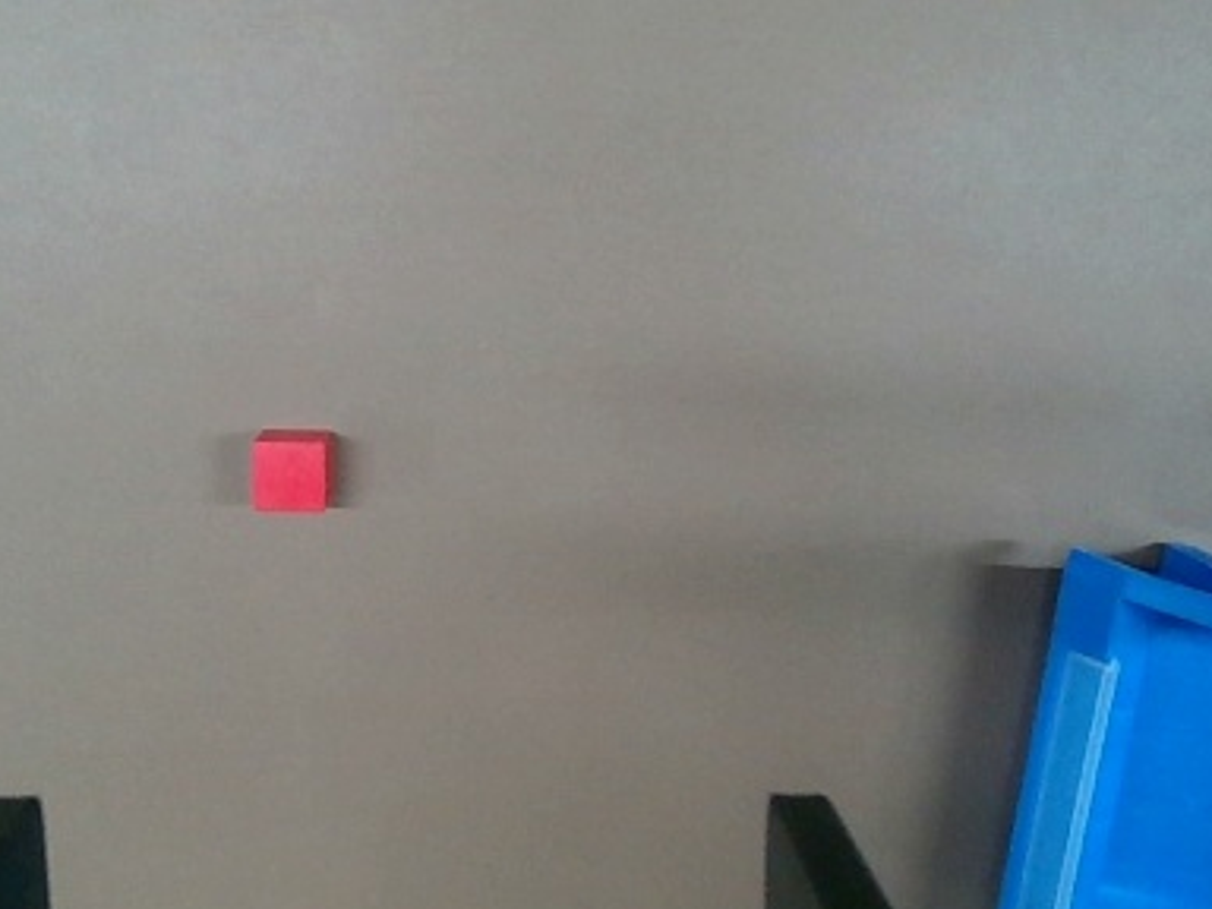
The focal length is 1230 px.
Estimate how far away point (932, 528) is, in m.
0.635
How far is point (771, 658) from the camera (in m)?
0.644
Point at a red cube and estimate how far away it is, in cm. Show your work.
Location: (291, 462)
Edges: (293, 430), (293, 509)
Apparent span = 509 − 430 = 79 px
True span ≈ 3.9 cm
Distance from the camera = focal length × true span / apparent span = 1230 × 3.9 / 79 = 60.7 cm
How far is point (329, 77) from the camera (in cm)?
59.3
